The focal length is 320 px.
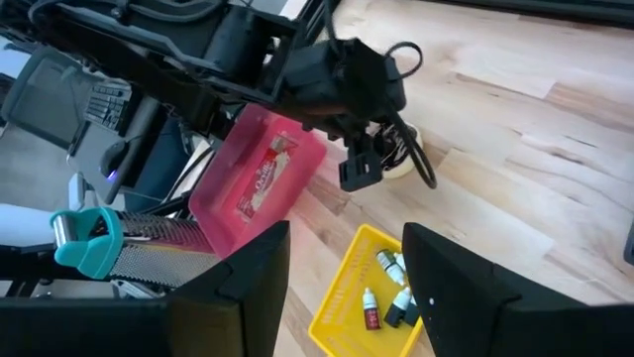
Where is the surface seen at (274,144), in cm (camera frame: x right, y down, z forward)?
(-8.0, -6.9, 61.0)

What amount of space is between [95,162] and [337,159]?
929 mm

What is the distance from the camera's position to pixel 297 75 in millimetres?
275

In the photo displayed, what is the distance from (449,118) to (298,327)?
1.192 feet

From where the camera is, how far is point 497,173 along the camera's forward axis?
371 mm

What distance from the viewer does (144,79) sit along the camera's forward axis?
0.467 m

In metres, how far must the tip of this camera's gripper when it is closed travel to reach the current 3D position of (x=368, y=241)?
0.304

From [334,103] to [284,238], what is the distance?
196mm

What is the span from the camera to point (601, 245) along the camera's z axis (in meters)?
0.299

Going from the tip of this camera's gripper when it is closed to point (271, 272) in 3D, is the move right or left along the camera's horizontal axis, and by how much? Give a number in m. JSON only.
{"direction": "left", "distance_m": 0.022}

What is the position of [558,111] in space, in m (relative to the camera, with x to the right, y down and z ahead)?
(0.267, -0.077, 0.353)

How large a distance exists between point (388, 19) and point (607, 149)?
37.4cm

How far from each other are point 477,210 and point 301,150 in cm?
26.2

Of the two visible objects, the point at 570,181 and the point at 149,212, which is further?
the point at 149,212

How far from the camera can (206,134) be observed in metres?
0.612

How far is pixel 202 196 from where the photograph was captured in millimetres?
638

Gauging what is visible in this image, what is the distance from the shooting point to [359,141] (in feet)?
1.259

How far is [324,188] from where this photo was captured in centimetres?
52.0

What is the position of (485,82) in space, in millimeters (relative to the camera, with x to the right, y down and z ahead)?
(217, -126, 411)

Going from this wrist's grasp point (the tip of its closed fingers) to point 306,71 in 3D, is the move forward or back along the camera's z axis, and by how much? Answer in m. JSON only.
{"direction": "forward", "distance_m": 0.157}

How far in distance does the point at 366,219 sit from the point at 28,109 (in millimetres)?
1835

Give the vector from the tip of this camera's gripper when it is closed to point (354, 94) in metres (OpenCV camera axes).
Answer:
(0.020, -0.090, 0.157)

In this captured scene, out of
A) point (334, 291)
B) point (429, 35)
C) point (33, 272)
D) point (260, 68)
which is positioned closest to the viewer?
point (260, 68)

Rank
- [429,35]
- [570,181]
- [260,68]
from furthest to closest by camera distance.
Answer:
[429,35] > [570,181] > [260,68]

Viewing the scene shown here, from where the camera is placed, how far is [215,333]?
0.048m

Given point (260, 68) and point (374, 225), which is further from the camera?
point (374, 225)

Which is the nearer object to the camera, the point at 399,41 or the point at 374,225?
the point at 374,225
